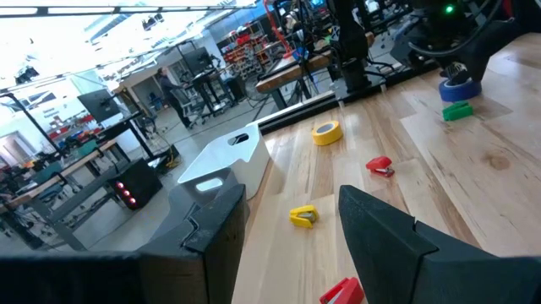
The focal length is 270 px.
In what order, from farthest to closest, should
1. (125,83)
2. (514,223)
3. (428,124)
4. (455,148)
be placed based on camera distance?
(125,83), (428,124), (455,148), (514,223)

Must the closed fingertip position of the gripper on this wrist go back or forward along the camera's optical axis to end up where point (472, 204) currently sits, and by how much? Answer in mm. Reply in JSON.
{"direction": "forward", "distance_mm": 178}

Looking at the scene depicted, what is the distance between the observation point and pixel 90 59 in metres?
4.293

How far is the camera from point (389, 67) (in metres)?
0.711

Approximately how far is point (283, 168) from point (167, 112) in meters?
5.051

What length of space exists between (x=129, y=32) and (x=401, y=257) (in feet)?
18.481

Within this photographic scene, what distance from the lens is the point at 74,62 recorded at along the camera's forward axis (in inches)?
161.76

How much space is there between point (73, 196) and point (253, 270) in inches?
138.41

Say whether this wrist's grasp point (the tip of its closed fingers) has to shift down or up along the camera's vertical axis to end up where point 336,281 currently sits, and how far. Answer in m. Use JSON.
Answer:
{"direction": "down", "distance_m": 0.114}

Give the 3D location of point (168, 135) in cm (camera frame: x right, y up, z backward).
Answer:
(-189.0, 35.5, -497.3)

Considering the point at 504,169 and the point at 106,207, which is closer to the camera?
the point at 504,169

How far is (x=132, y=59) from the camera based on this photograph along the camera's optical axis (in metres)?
4.705

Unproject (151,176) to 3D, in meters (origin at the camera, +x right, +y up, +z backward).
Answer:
(-1.582, -0.276, -3.574)

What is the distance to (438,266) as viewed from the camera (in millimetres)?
54

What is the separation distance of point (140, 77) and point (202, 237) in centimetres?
542.9

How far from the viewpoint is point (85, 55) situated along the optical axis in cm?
423.0

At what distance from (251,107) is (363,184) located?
4.476m

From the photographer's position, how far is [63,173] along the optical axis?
2945mm

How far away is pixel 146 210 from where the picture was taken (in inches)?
127.90

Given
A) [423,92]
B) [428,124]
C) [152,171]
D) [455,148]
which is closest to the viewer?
[455,148]

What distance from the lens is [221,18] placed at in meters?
4.982

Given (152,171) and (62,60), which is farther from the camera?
(62,60)

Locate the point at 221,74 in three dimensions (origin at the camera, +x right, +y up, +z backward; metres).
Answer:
(-0.955, 1.515, -5.157)

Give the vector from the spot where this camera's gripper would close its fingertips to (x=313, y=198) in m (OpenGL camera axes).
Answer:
(0.054, -0.050, -0.320)

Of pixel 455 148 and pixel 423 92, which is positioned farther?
pixel 423 92

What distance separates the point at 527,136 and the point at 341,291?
0.989 ft

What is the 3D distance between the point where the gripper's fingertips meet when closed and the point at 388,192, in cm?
29.3
